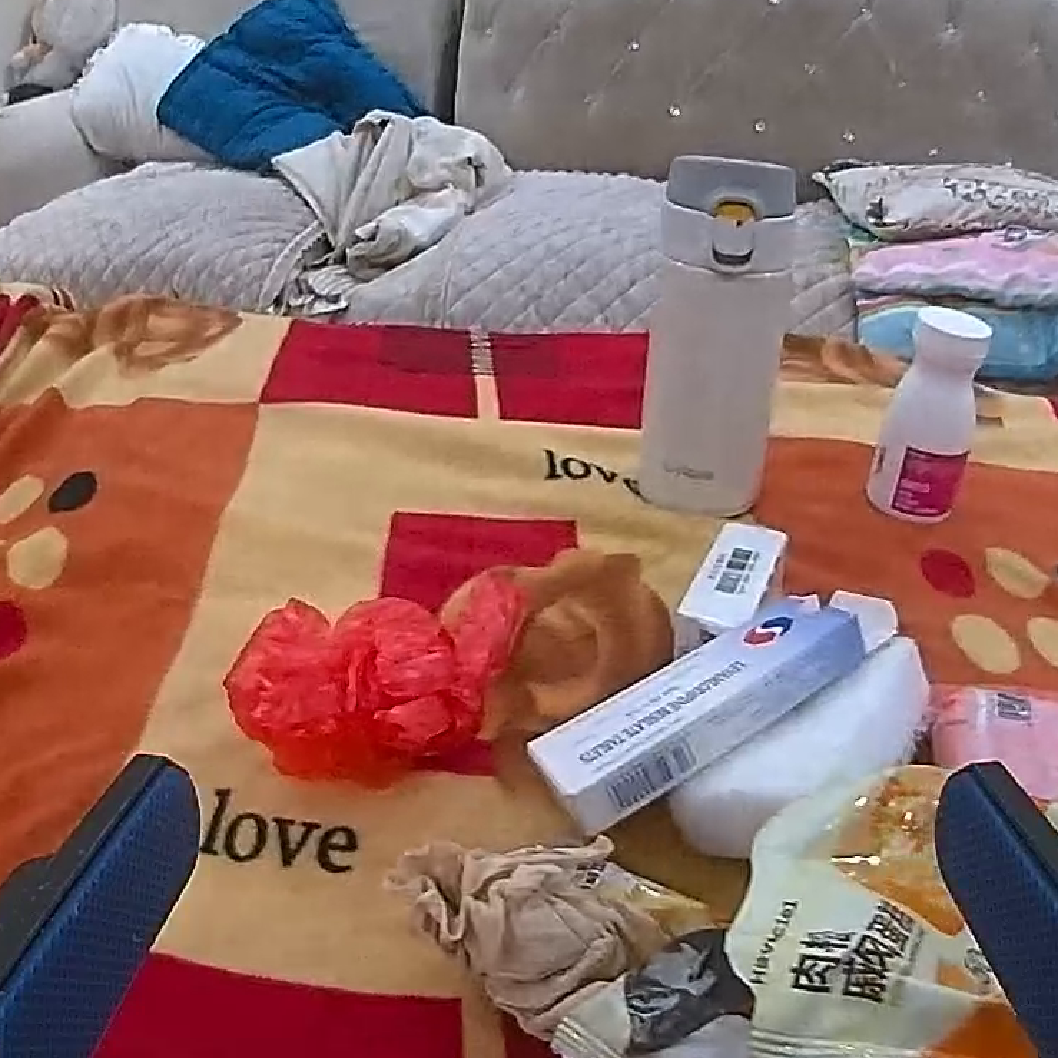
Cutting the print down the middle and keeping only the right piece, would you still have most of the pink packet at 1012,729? yes
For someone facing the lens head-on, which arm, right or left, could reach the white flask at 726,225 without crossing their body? left
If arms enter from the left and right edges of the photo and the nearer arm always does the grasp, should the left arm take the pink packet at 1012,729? no
